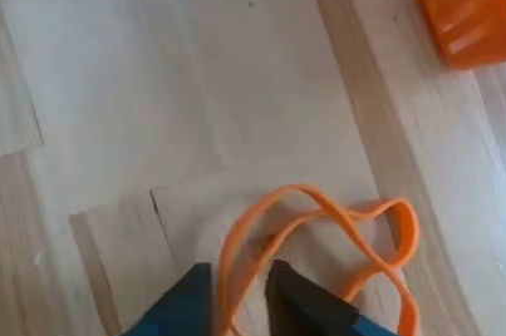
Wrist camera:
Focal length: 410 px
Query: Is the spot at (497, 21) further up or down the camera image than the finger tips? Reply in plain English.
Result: In the camera image, the spot at (497, 21) appears further up.
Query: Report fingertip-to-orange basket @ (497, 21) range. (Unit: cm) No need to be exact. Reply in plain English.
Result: Looks like 9 centimeters.
